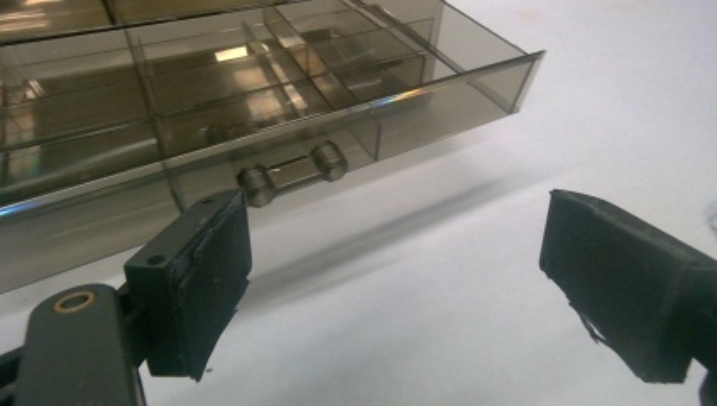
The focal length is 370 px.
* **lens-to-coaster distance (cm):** coaster not visible
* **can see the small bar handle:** yes
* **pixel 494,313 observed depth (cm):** 13.6
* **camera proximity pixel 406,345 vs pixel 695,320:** pixel 695,320
